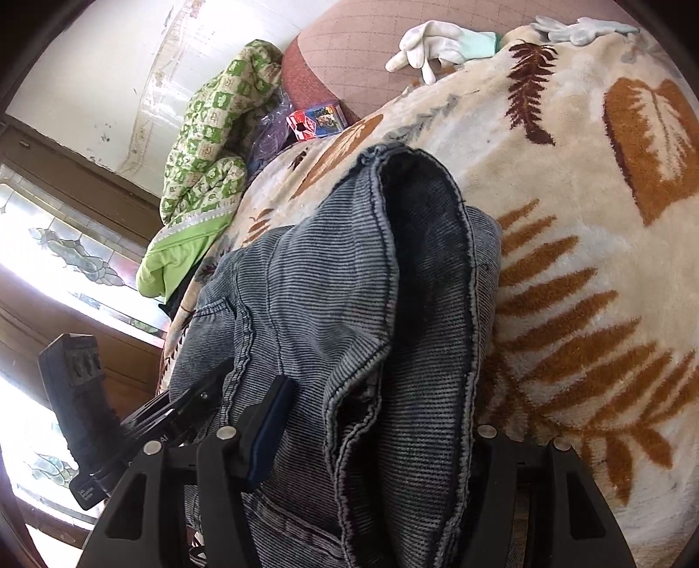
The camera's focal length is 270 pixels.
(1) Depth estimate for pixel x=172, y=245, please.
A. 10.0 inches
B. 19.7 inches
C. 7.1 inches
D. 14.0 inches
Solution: B
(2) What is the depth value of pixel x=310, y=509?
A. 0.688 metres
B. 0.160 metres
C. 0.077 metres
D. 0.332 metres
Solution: C
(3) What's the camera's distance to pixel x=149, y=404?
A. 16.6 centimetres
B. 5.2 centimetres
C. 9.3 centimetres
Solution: A
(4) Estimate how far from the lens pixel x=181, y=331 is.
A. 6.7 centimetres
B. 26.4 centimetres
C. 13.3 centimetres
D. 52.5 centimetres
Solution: D
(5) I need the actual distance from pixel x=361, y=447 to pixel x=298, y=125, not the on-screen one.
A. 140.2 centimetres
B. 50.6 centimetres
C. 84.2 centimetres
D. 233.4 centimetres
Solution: B
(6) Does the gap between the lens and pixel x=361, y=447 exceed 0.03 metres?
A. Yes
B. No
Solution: A
